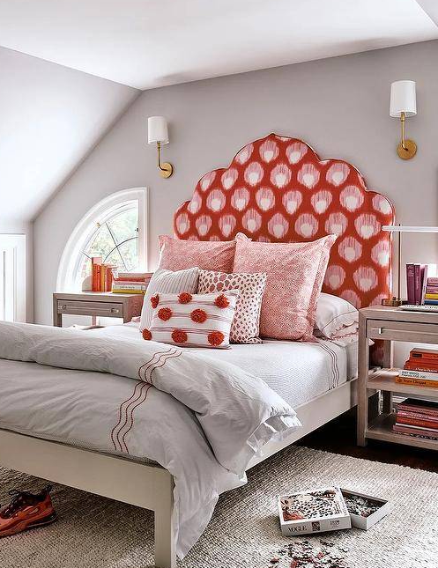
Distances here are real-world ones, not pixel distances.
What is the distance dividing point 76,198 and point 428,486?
3.62 meters

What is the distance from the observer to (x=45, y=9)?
3.29 m

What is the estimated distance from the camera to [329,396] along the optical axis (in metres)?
3.29

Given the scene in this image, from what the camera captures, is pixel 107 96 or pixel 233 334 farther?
pixel 107 96

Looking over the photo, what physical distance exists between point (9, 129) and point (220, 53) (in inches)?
62.2

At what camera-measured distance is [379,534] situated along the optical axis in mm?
2387

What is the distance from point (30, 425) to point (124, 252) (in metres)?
3.04

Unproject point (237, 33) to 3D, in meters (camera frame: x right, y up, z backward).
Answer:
(0.11, 1.43, -3.71)

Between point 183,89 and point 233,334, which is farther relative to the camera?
point 183,89

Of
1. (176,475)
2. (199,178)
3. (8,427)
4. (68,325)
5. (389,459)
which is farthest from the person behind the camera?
(68,325)

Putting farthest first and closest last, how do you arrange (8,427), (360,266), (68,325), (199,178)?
(68,325) > (199,178) > (360,266) > (8,427)

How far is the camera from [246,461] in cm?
220

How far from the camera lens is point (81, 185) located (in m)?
5.33

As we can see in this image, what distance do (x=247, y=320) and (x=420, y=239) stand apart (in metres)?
1.23

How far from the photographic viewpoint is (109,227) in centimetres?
534

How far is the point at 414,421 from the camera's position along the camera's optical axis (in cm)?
339

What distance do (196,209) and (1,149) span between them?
1456 millimetres

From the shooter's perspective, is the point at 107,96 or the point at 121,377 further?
the point at 107,96

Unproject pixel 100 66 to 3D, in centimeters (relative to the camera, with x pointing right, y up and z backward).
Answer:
(-79, 145, -433)

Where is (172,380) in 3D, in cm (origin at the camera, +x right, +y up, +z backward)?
(-16, -33, -218)

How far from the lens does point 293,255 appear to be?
3.71 metres

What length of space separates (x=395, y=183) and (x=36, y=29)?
7.41 ft

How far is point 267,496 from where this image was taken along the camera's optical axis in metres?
2.72
